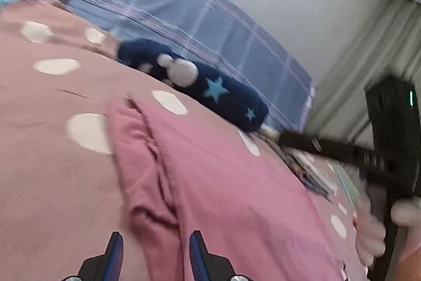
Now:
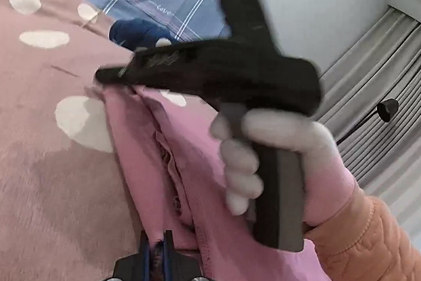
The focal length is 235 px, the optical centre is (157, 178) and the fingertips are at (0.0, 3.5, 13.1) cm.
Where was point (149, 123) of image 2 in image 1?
[146, 131]
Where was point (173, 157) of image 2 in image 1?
[161, 157]
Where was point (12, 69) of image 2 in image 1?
[31, 93]
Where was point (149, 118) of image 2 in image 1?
[148, 126]
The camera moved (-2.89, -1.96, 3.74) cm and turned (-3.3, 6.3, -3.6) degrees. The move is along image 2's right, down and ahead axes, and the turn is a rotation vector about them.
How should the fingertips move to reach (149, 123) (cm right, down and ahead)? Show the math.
In image 1: (146, 131)
Lens distortion: small
Corrected for the turn = (146, 131) rotated by (3.3, -6.3, 3.6) degrees = (123, 115)
Shift in x = 123 - 149 = -26 px
Pixels from centre = 123 - 157 = -34 px
Depth = (focal length * move right - pixels from centre * move ahead) / shift = (235 * (-2.89) - (-34) * 3.74) / (-26) = (-679.15 - (-127.16)) / (-26) = -551.99 / (-26) = 21.2 cm
Right of the camera = (x - centre x) * depth / focal length = (149 - 157) * 21.2 / 235 = -0.7 cm
Down from the camera = (y - centre y) * depth / focal length = (123 - 178) * 21.2 / 235 = -5.0 cm
Offset = (right, down, depth) - fingertips = (-0.7, -5.0, 21.2) - (0.0, 3.5, 13.1) = (-0.7, -8.5, 8.1) cm
Would closing now pinch that exact spot? no
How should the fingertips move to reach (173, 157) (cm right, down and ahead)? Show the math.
In image 1: (161, 157)
Lens distortion: small
Corrected for the turn = (161, 157) rotated by (3.3, -6.3, 3.6) degrees = (137, 143)
Shift in x = 137 - 173 = -36 px
Pixels from centre = 137 - 157 = -20 px
Depth = (focal length * move right - pixels from centre * move ahead) / shift = (235 * (-2.89) - (-20) * 3.74) / (-36) = (-679.15 - (-74.8)) / (-36) = -604.35 / (-36) = 16.8 cm
Right of the camera = (x - centre x) * depth / focal length = (173 - 157) * 16.8 / 235 = 1.1 cm
Down from the camera = (y - centre y) * depth / focal length = (157 - 178) * 16.8 / 235 = -1.5 cm
Offset = (right, down, depth) - fingertips = (1.1, -1.5, 16.8) - (0.0, 3.5, 13.1) = (1.1, -5.0, 3.7) cm
Would closing now pinch that exact spot? no
